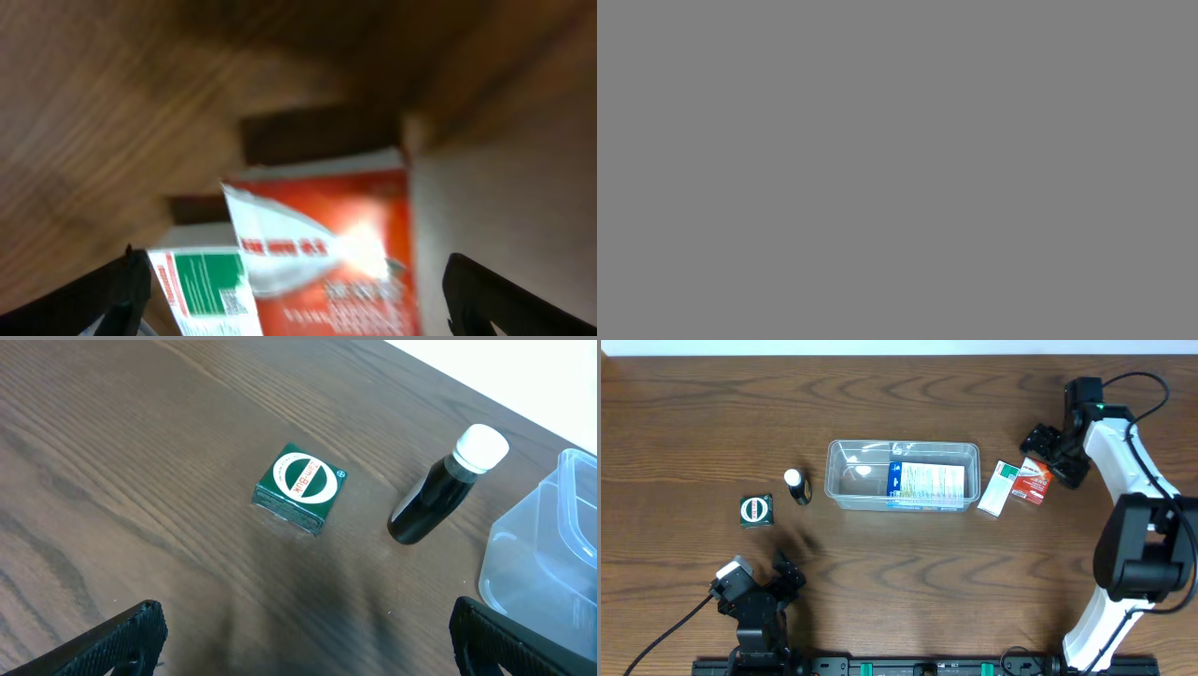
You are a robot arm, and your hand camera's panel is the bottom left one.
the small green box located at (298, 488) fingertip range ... 16.1 cm.
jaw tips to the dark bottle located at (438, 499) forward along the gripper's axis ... 14.3 cm.
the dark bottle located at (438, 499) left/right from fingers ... 10.7 cm to the right.
